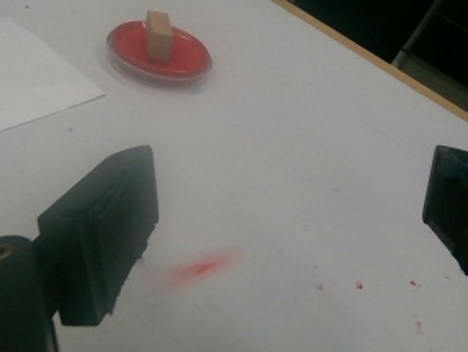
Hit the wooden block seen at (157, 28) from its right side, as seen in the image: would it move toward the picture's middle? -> No
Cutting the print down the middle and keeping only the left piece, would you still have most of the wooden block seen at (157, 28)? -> Yes
